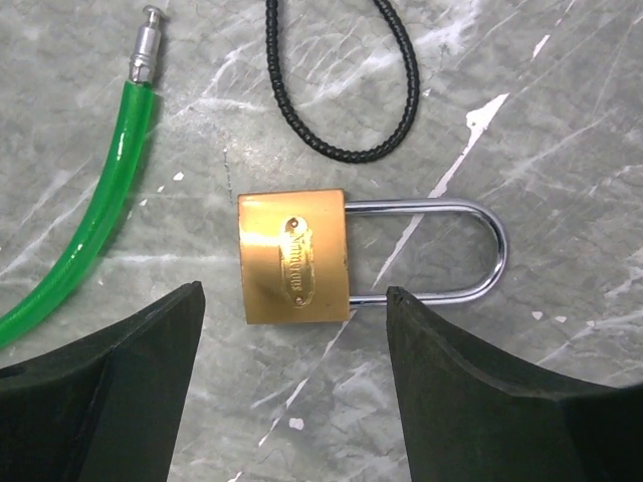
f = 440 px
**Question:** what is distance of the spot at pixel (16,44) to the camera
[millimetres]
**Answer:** 192 mm

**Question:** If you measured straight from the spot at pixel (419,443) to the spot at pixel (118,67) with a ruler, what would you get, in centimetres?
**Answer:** 19.2 cm

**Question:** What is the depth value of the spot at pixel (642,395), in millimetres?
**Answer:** 40 mm

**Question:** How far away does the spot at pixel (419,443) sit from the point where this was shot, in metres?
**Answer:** 0.104 m

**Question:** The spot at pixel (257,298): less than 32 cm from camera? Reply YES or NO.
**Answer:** YES

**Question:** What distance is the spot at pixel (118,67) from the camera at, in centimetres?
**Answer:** 19.2 cm

